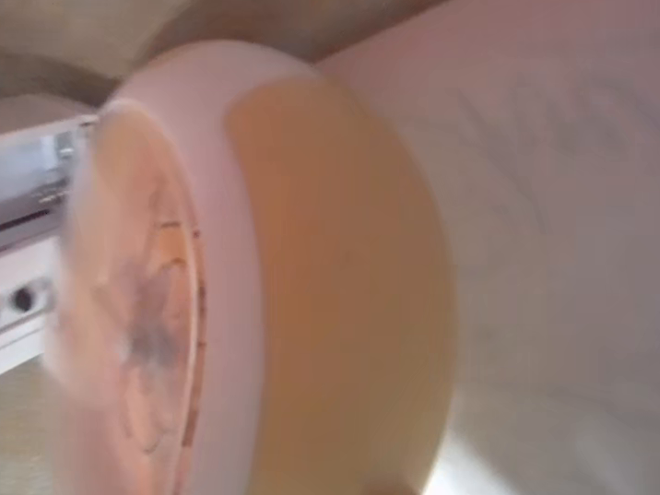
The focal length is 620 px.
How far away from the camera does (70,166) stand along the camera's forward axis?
14.9 cm

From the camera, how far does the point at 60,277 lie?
0.122 metres

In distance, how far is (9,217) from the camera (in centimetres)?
14.0

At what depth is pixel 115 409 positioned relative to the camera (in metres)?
0.105

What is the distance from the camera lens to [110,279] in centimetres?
10.9

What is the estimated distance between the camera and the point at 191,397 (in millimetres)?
86

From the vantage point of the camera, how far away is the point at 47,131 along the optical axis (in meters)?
0.141
